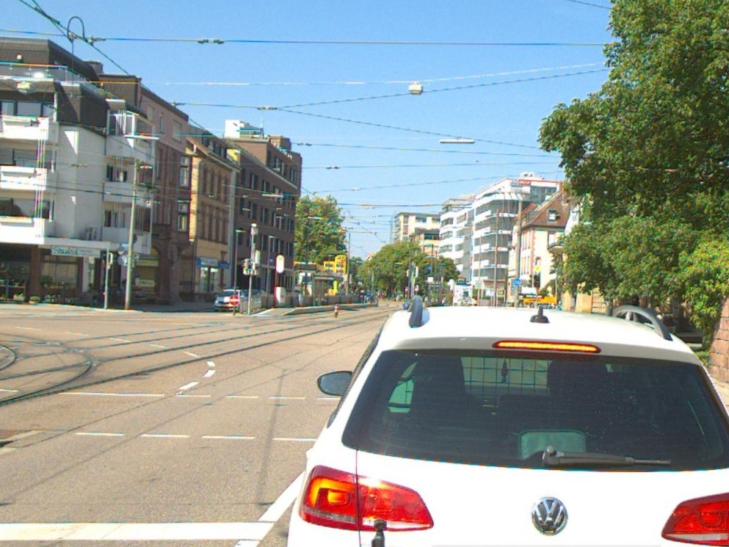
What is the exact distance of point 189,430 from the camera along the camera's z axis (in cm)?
1281

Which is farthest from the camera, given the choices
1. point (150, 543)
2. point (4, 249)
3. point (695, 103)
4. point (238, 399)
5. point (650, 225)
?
point (4, 249)

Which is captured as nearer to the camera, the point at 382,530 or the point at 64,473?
the point at 382,530

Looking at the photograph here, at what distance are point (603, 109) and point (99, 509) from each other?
19418 mm

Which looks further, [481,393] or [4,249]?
[4,249]

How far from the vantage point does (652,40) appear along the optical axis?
26836 mm

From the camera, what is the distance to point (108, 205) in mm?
78626

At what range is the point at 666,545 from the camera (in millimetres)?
3452

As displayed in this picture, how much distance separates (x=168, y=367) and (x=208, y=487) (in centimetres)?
1481

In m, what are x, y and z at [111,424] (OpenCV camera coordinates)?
(-2.73, 1.57, 13.31)

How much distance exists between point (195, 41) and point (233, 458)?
1190 centimetres

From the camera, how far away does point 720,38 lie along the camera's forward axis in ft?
72.7

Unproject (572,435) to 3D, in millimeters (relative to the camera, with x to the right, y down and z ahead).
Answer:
(651, 485, 3657)

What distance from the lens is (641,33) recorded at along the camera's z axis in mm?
23468

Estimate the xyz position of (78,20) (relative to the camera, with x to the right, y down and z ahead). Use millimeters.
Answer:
(-4688, -3989, 20320)

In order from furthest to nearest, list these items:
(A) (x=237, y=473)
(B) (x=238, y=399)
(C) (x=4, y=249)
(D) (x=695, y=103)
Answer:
(C) (x=4, y=249), (D) (x=695, y=103), (B) (x=238, y=399), (A) (x=237, y=473)

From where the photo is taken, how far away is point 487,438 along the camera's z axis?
3.61 m

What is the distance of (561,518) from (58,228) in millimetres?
71457

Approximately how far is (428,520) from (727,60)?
74.6 feet

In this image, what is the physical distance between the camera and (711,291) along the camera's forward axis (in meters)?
21.6

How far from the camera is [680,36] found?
23022mm

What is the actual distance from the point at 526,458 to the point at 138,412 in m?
11.7

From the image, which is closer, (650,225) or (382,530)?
(382,530)
